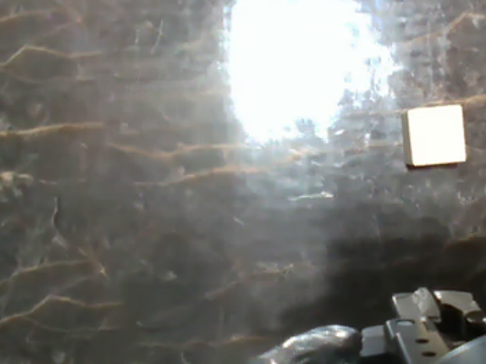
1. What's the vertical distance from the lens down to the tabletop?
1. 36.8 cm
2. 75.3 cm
1
